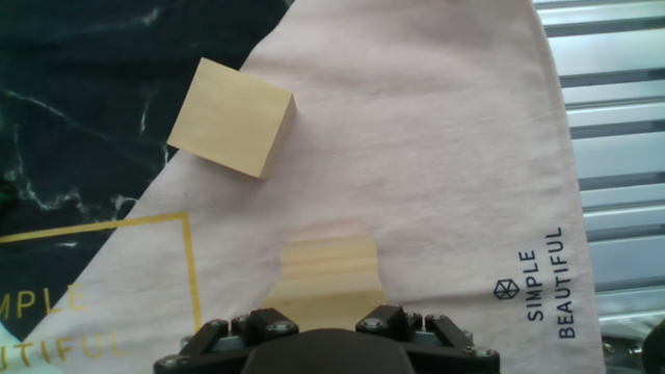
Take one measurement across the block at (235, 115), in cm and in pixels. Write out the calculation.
Real size ~ 5.8 cm
Endpoints: (217, 162), (251, 77)
Apparent size = sqrt((251 - 217)**2 + (162 - 77)**2) = 92 px
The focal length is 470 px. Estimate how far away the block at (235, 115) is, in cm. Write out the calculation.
Distance from the camera = focal length * real size / apparent size = 470 * 5.8 / 92 = 29.6 cm
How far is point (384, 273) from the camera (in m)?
0.349
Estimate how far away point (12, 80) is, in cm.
34.4
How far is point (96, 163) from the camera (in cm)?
34.5
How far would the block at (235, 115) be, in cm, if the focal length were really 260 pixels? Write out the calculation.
Distance from the camera = focal length * real size / apparent size = 260 * 5.8 / 92 = 16.4 cm
